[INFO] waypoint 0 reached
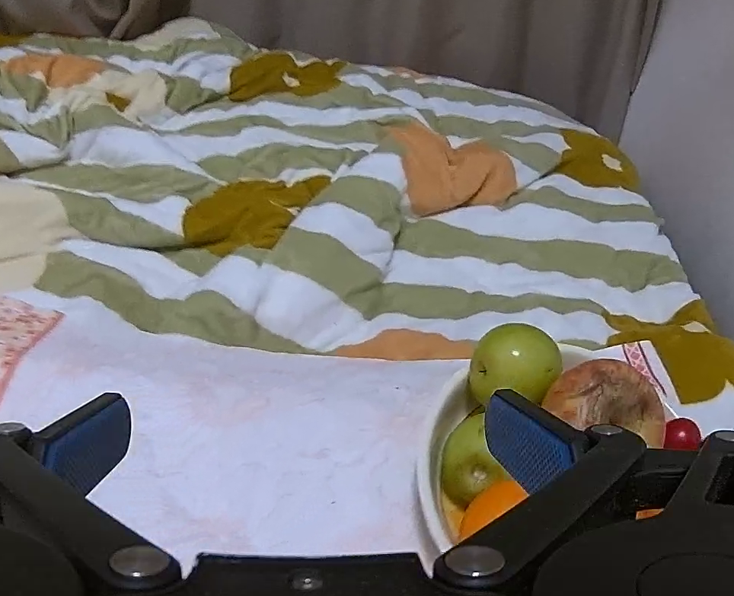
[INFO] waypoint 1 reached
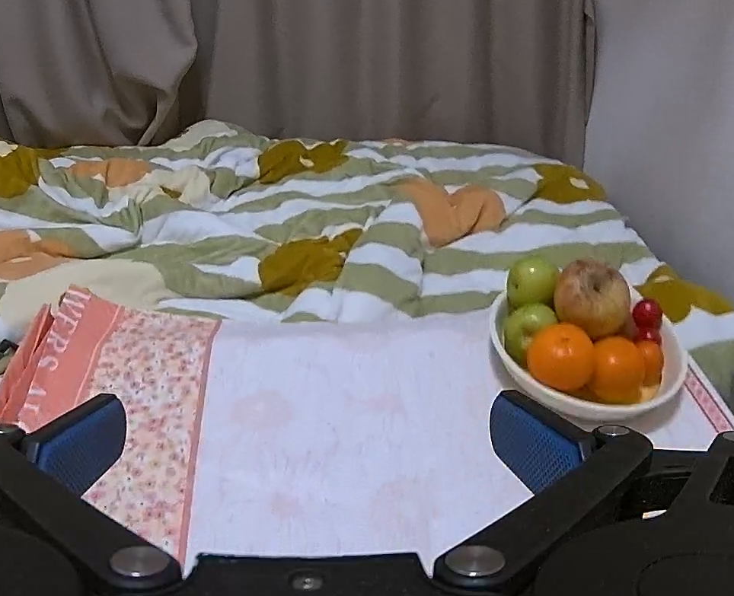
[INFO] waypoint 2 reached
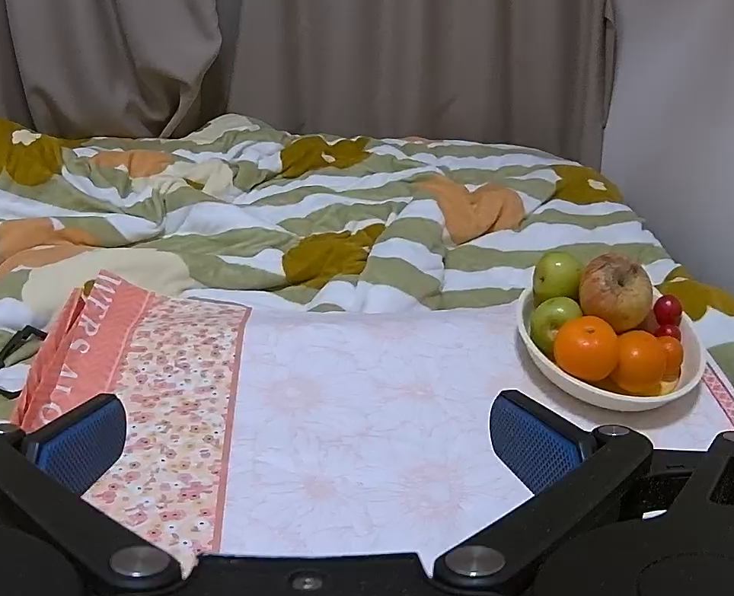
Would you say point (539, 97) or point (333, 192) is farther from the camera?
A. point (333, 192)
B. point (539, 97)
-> B. point (539, 97)
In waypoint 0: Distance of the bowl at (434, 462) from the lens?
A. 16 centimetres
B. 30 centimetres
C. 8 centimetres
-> B. 30 centimetres
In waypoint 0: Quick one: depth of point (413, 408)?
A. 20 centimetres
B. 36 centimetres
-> B. 36 centimetres
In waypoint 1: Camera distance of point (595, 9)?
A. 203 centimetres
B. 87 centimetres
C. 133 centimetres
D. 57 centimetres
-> C. 133 centimetres
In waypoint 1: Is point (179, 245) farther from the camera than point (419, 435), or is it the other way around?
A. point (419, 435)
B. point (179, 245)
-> B. point (179, 245)
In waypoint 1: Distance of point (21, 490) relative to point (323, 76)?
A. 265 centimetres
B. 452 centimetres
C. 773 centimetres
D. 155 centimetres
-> D. 155 centimetres
